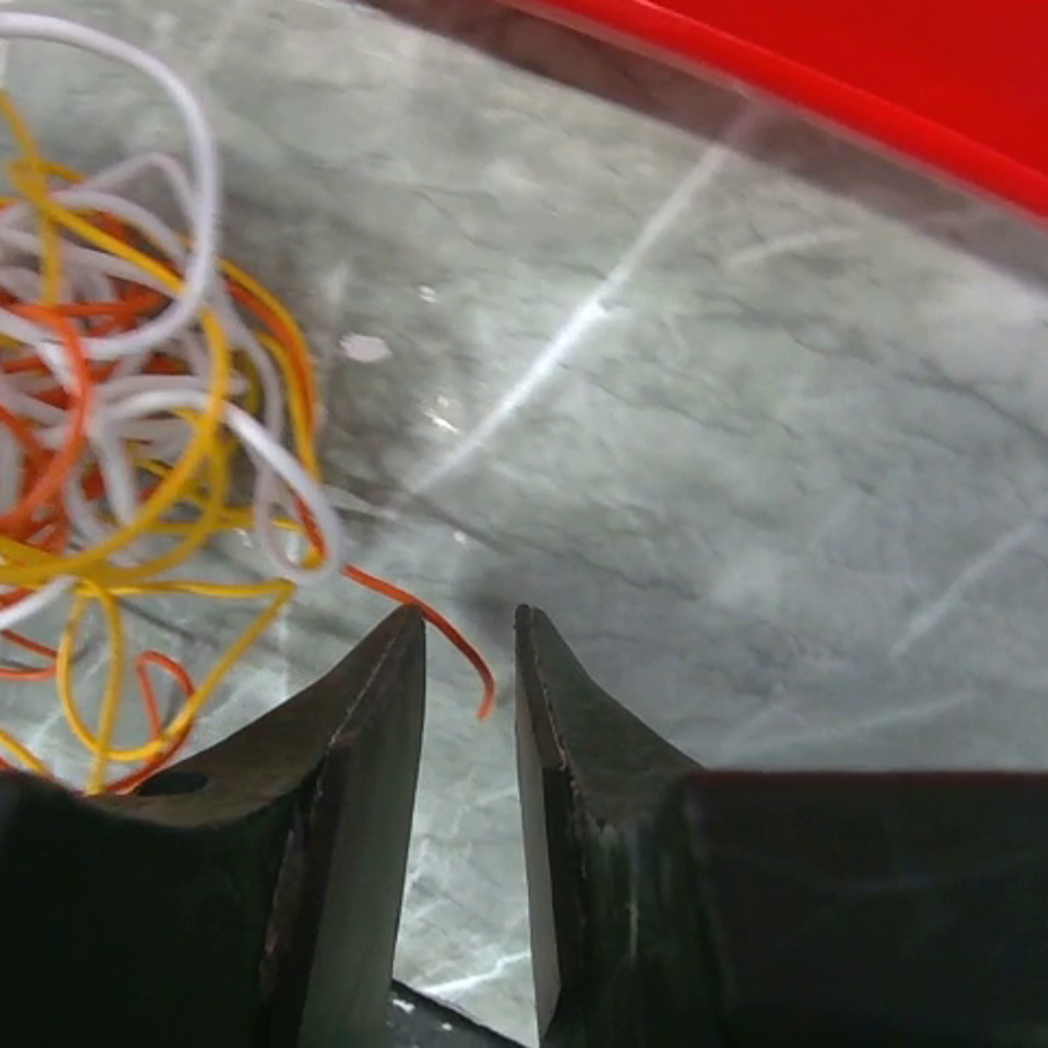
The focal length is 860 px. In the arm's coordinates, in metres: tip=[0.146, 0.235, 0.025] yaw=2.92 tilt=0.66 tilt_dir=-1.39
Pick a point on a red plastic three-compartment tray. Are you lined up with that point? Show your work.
Red plastic three-compartment tray: at (1042, 103)
Where the gripper would land if lowered vertically: (492, 599)
Error right in the image ≈ 0.072 m
Error up in the image ≈ 0.076 m
Image right, in the arm's axes = (cos(yaw), sin(yaw)) = (cos(2.92), sin(2.92)) = (-0.976, 0.220)
Image up, in the arm's axes = (-sin(yaw), cos(yaw)) = (-0.220, -0.976)
Move = error right * image right + error up * image up = 0.072 * (-0.976, 0.220) + 0.076 * (-0.220, -0.976) = (-0.087, -0.058) m
Target = tip + move = (0.146, 0.235) + (-0.087, -0.058) = (0.059, 0.177) m
Distance to move = sqrt((-0.087)^2 + (-0.058)^2) = 0.105 m
Lined up (within 0.02 m)? 0.105 >= 0.02, so no
